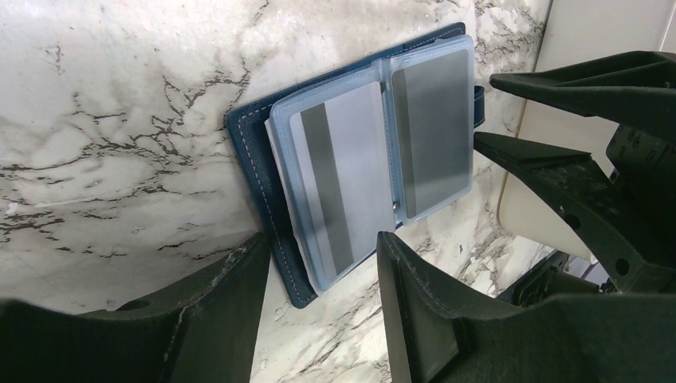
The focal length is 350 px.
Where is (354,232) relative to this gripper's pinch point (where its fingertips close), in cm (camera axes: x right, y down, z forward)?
(1.4, 0.0, 3.1)

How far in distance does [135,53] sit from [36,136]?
0.117ft

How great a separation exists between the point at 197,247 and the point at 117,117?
5.4 cm

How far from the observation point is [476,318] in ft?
0.16

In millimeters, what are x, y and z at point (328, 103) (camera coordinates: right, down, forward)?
(-6, -40, 149)

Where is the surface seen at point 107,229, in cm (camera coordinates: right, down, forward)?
(-7.5, 1.1, 11.0)

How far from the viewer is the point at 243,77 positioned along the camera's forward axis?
12.7 cm

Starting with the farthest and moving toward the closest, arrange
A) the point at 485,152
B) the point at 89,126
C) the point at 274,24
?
1. the point at 485,152
2. the point at 274,24
3. the point at 89,126

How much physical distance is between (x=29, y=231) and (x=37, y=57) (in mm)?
48

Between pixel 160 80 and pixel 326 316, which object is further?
pixel 326 316

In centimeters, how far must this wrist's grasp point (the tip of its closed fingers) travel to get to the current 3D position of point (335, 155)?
3.8

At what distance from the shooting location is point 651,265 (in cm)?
14.2

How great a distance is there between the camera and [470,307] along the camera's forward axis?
69 millimetres

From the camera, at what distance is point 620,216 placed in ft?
0.55

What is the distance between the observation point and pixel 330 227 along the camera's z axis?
0.550 feet

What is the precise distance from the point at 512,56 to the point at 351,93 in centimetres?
17.8

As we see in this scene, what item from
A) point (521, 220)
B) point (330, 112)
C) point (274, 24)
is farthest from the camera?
point (521, 220)

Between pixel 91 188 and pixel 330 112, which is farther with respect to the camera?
pixel 330 112

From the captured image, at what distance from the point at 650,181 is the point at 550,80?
0.07 m

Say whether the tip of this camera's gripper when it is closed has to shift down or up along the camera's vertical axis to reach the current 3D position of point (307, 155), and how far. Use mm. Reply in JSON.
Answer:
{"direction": "up", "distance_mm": 36}

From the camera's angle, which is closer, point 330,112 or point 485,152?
point 330,112

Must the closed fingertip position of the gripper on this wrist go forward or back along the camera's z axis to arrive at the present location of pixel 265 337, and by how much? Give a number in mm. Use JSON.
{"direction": "forward", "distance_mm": 19}

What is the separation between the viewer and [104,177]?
10.6 cm

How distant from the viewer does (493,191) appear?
30.5cm

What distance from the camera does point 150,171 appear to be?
114mm

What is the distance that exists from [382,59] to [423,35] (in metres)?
0.04

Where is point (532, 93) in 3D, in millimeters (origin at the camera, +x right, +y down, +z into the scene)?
(100, -53, 180)
